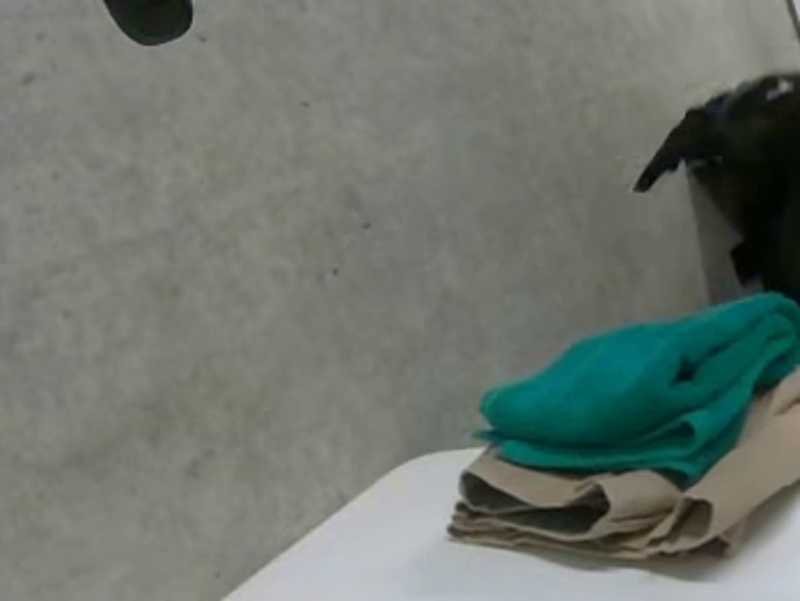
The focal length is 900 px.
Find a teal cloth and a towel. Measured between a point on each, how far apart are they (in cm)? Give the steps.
Teal cloth: at (652, 395), depth ≈ 54.7 cm
Towel: at (631, 514), depth ≈ 53.7 cm
Offset in the image plane ≈ 7.1 cm
Depth offset = 54.7 − 53.7 = 1.0 cm
Total distance = √(offset in the image plane² + depth offset²) = √(7.1² + 1.0²) = 7.2 cm
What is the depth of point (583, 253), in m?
1.35
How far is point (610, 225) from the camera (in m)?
1.44
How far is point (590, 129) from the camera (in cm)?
144.9
